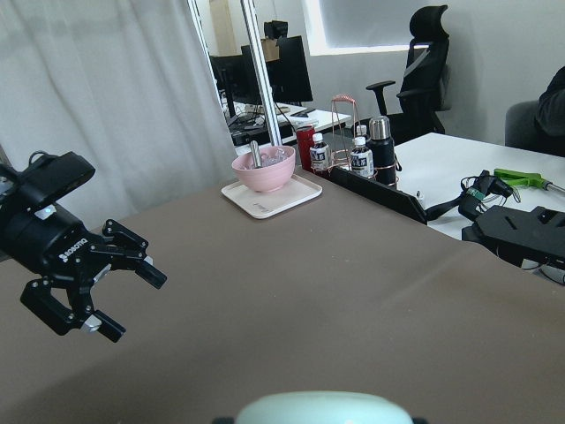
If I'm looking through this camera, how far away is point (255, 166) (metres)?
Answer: I'd say 1.241 metres.
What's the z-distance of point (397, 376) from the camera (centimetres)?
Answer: 55.5 centimetres from the camera.
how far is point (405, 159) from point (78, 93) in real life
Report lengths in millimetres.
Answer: Looks like 1324 millimetres.
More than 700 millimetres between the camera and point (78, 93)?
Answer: yes
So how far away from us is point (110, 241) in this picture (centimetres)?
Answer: Depth: 48.6 centimetres.
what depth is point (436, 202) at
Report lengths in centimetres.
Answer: Approximately 115.7 centimetres.
